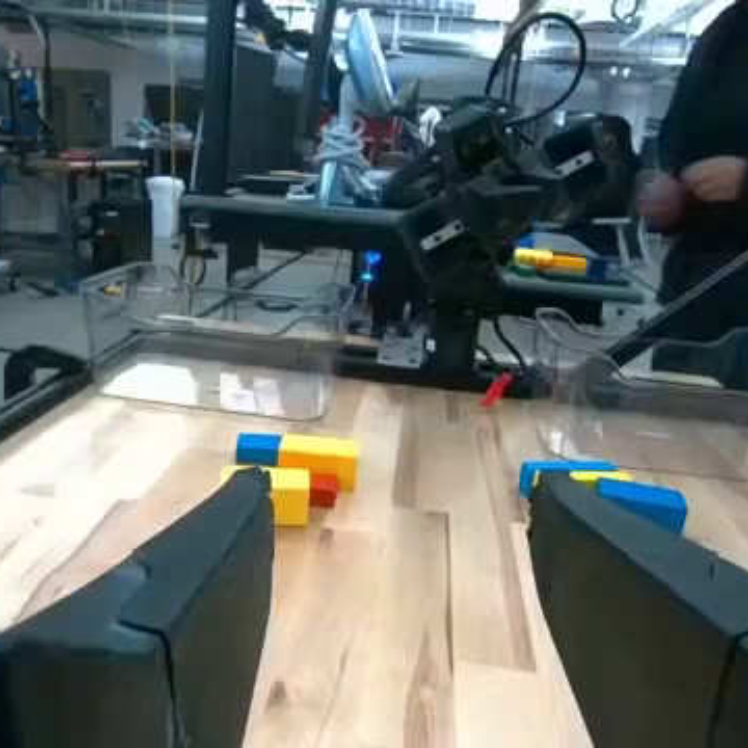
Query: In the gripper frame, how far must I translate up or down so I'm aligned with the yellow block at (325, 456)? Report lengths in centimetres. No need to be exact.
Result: down 17 centimetres
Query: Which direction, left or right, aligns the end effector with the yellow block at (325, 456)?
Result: left
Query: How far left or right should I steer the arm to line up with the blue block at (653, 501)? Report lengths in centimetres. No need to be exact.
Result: right 21 centimetres
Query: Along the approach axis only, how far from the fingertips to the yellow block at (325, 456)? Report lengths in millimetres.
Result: 362 millimetres
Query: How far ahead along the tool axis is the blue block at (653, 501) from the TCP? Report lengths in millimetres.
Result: 329 millimetres
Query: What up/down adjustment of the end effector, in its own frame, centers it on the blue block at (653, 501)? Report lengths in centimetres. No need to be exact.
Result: down 19 centimetres
